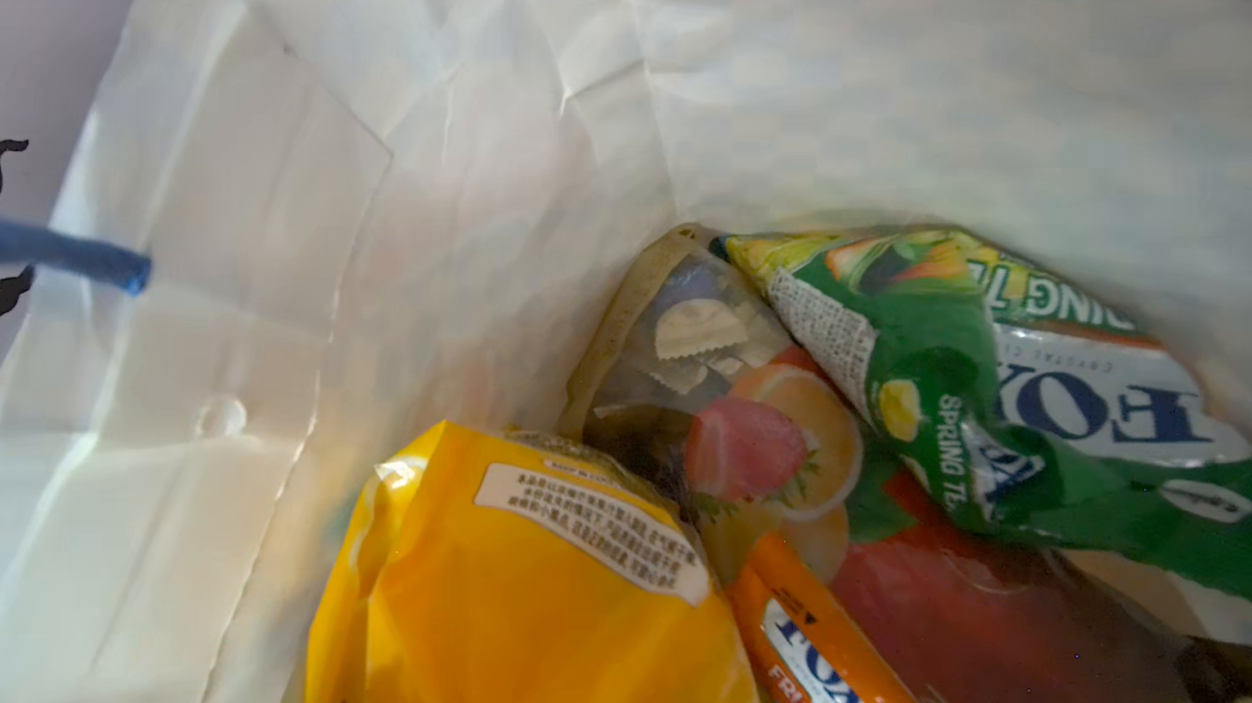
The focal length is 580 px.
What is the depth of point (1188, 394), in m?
0.157
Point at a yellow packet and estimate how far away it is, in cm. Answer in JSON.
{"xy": [529, 669], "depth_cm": 10.7}
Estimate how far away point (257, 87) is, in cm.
8.3
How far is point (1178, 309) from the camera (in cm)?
15.0
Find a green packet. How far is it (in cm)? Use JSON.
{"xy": [1044, 419], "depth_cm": 15.1}
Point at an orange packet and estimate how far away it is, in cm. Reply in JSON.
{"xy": [821, 669], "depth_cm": 14.0}
